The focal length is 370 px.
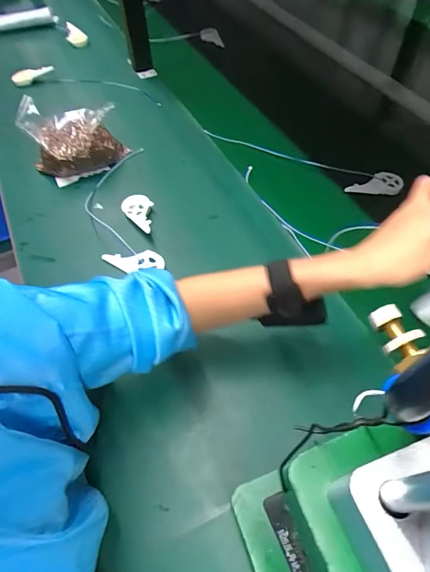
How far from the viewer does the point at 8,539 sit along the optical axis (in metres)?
0.218

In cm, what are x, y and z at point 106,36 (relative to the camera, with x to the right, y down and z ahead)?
(-30.8, -70.7, 104.0)

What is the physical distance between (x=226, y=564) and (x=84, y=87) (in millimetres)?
1007

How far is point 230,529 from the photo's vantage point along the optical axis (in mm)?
359

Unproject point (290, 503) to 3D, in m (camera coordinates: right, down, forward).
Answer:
(0.065, 0.187, 0.316)

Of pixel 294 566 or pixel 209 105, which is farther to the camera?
pixel 209 105

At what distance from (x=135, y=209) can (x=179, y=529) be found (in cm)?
45.9

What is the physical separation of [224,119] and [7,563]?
125.1cm

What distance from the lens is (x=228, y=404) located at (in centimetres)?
43.1

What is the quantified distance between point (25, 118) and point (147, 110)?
262 millimetres

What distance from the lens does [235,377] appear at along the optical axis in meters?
0.449

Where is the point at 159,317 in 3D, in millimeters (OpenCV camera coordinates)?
(-50, 29, 331)

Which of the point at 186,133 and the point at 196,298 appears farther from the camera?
the point at 186,133

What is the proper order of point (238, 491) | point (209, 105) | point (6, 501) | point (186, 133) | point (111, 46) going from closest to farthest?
point (6, 501) → point (238, 491) → point (186, 133) → point (111, 46) → point (209, 105)

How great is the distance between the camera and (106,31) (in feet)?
3.472

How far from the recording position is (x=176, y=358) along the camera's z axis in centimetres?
47.4

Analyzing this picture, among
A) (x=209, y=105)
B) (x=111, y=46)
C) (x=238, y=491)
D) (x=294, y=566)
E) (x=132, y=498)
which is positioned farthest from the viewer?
(x=209, y=105)

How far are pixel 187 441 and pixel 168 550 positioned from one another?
10.0cm

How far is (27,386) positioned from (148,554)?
0.227 metres

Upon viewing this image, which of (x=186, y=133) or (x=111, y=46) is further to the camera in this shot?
(x=111, y=46)

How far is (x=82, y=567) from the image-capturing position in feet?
0.870

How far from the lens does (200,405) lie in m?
0.432

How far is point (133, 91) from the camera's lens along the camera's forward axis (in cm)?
86.7
